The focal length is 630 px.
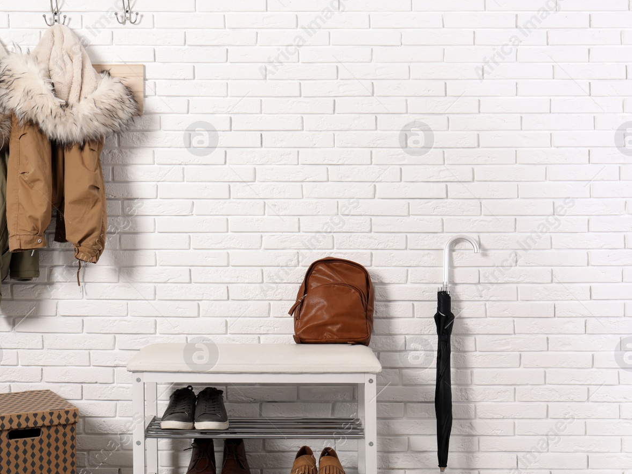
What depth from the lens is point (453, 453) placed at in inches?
101

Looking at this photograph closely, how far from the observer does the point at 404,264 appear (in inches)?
102

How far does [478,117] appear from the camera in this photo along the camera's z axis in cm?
259

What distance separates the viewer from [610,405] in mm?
2581

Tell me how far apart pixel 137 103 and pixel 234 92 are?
39cm

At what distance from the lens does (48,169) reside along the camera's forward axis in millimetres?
2355

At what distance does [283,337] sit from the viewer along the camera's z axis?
8.45 feet

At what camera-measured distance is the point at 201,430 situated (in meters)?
2.21

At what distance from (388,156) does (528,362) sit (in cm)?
102

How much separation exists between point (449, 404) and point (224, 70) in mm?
1595

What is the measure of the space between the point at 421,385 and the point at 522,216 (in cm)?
81

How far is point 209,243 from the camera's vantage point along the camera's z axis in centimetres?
257

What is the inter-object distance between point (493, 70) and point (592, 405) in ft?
4.67

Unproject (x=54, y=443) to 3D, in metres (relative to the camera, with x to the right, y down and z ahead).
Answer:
(-0.93, 0.73, 2.22)

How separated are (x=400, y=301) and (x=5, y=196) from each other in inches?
62.8

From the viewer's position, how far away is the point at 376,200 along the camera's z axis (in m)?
2.58

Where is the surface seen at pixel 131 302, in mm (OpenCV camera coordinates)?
(-756, 271, 2572)

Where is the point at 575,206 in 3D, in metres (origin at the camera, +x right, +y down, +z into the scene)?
(1.06, -0.12, 2.59)
